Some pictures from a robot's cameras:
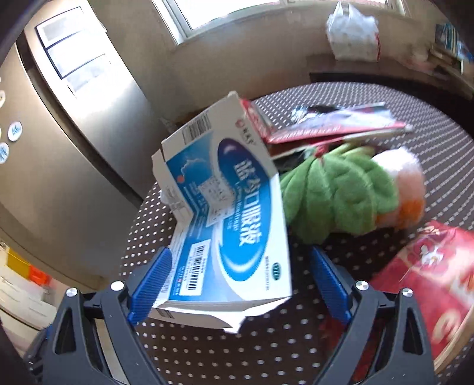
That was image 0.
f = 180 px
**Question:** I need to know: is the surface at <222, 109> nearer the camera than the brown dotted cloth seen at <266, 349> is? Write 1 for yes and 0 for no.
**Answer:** 0

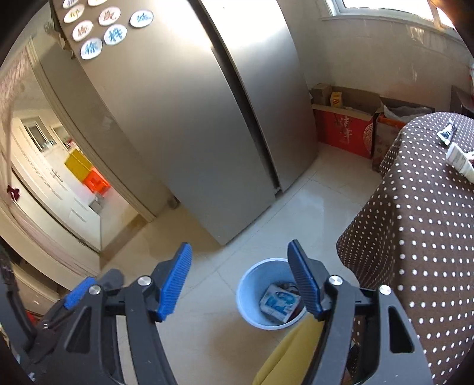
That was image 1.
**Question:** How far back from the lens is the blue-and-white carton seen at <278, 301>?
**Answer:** 64.8 cm

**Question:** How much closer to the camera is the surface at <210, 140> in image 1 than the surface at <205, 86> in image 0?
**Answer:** 42.5 cm

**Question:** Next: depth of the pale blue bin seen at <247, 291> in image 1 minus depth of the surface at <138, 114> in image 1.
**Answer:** 13.0 cm

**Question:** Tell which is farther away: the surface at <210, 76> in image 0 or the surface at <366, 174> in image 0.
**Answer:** the surface at <210, 76> in image 0

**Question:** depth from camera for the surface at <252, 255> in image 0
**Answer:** 10.2 cm

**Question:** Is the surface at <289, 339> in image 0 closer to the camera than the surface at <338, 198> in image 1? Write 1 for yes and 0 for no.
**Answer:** 1

